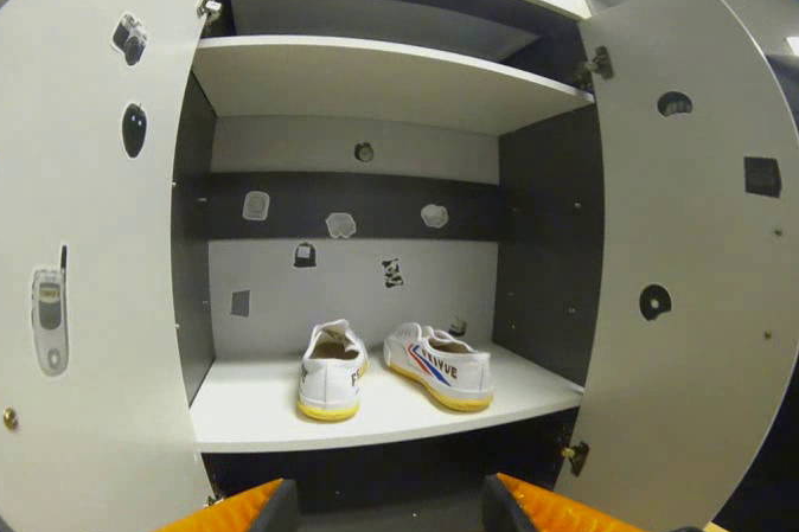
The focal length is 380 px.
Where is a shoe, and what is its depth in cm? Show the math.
Pixel: (332, 367)
Edges: (301, 363), (360, 375)
Size in the image = √((360 - 301)² + (375 - 363)²) = 60 px
True size ≈ 6.3 cm
Depth = focal length × true size / size in the image = 380 × 6.3 / 60 = 39.9 cm
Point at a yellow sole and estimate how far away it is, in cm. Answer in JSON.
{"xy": [464, 405], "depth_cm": 38.5}
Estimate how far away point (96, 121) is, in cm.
12.7
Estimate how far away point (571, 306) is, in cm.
45.9
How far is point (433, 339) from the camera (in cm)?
45.8
